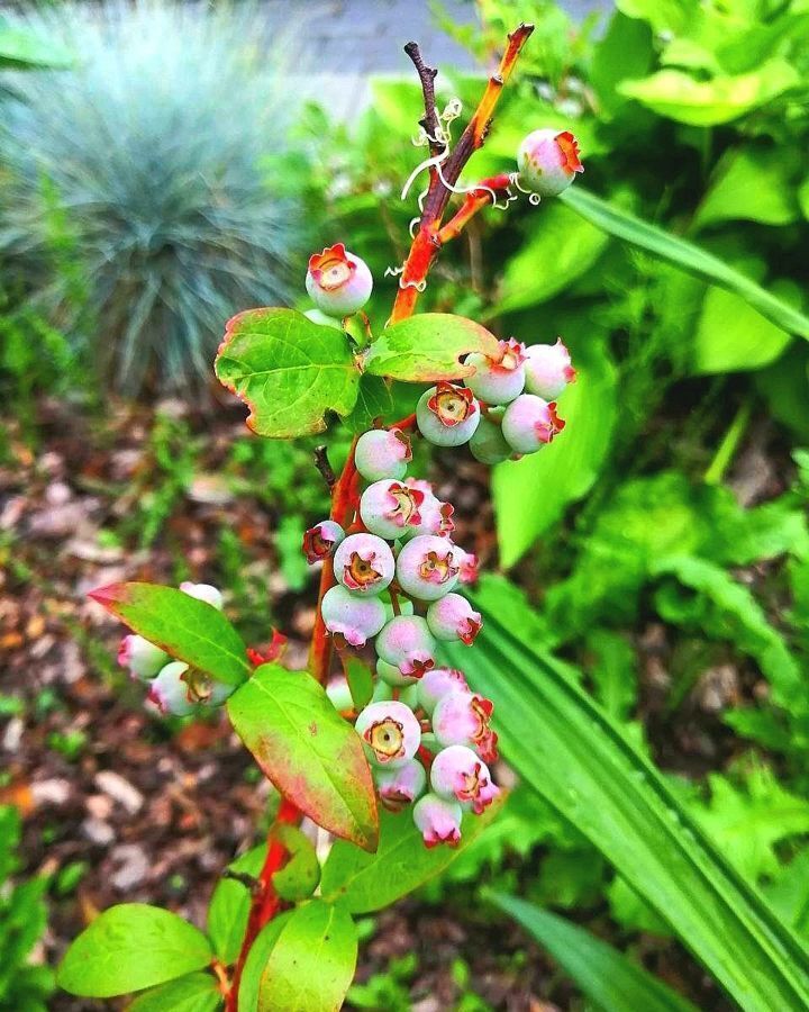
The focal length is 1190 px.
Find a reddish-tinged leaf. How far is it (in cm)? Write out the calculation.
Pixel: (308, 750)
Endpoints: (254, 674), (375, 847)
Apparent size = sqrt((375 - 254)^2 + (847 - 674)^2) = 211 px
Actual size ≈ 3.7 cm
Distance from the camera = focal length * actual size / apparent size = 1190 * 3.7 / 211 = 20.9 cm
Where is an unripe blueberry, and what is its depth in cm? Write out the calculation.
Pixel: (338, 281)
Endpoints: (323, 251), (355, 312)
Apparent size = sqrt((355 - 323)^2 + (312 - 251)^2) = 69 px
Actual size ≈ 1.2 cm
Distance from the camera = focal length * actual size / apparent size = 1190 * 1.2 / 69 = 20.7 cm
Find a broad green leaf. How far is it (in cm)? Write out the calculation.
Pixel: (560, 460)
Endpoints: (501, 563), (611, 363)
Apparent size = sqrt((611 - 501)^2 + (563 - 363)^2) = 228 px
Actual size ≈ 10.1 cm
Distance from the camera = focal length * actual size / apparent size = 1190 * 10.1 / 228 = 52.7 cm
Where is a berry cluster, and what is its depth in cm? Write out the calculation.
Pixel: (171, 672)
Endpoints: (172, 713), (180, 584)
Apparent size = sqrt((180 - 172)^2 + (713 - 584)^2) = 129 px
Actual size ≈ 2.6 cm
Distance from the camera = focal length * actual size / apparent size = 1190 * 2.6 / 129 = 24.0 cm
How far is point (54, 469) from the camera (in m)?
0.636
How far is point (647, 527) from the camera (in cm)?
53.0
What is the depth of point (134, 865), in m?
0.464
